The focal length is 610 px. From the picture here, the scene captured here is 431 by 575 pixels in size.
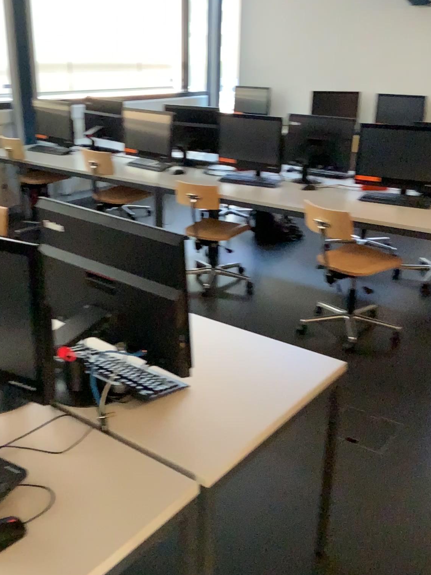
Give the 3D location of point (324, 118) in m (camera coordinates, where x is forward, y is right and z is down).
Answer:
(4.57, 0.82, -1.27)

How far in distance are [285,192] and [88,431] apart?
9.51 feet

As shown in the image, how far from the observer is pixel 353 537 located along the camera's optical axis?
217 cm

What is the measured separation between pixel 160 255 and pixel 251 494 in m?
1.25

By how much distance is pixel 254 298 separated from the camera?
4237mm

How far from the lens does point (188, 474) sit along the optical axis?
4.39 ft

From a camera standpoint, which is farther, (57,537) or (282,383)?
(282,383)

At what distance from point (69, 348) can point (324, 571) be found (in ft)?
3.83

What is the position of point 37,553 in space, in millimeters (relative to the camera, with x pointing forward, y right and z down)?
(1102, -326, 488)

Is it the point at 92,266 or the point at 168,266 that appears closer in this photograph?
the point at 168,266

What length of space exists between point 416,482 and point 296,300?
190 cm

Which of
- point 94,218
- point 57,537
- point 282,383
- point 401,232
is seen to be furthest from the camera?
point 401,232

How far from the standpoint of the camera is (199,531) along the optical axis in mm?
1408

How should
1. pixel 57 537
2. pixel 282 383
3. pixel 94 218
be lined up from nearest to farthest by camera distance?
pixel 57 537
pixel 94 218
pixel 282 383

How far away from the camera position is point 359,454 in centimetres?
262

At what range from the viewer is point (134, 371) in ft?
5.31

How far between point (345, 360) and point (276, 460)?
42.2 inches

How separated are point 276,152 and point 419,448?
8.59ft

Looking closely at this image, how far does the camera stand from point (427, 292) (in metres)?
4.14

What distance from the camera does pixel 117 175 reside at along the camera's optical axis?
15.1ft

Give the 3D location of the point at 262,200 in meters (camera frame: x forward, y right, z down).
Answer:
(4.09, 0.32, -0.58)

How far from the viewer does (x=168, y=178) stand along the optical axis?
450 cm

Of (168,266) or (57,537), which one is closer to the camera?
(57,537)
